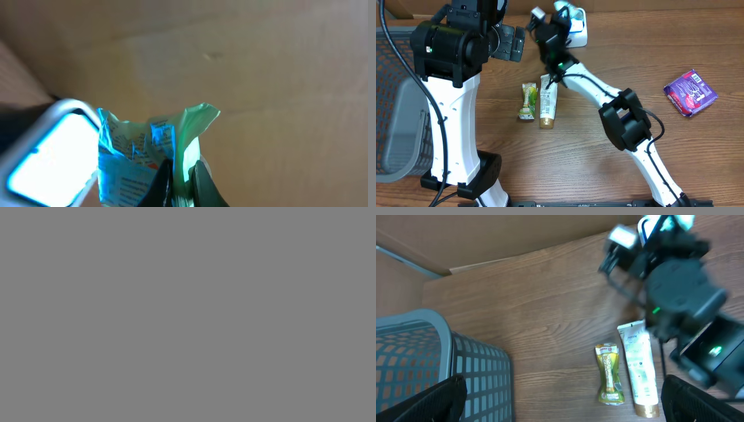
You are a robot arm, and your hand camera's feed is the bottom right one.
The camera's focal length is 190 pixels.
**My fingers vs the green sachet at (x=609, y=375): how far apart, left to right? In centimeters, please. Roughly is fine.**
right: 11

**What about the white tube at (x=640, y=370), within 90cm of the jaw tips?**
Yes.

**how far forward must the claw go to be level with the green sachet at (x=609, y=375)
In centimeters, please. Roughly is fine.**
24

